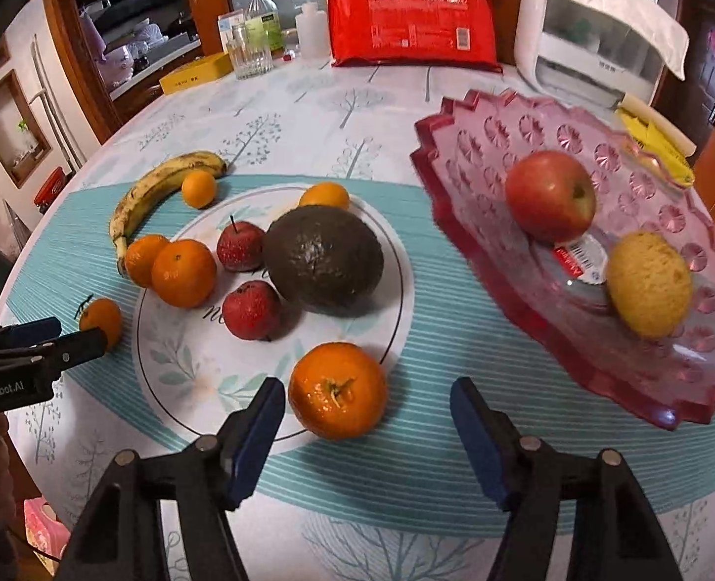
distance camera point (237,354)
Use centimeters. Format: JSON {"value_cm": 16.4}
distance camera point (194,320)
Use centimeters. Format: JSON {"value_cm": 17.8}
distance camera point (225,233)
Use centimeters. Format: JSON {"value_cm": 18.0}
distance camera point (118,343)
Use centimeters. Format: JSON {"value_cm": 17.3}
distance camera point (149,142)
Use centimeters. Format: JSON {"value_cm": 34.8}
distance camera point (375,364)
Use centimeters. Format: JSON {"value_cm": 12.8}
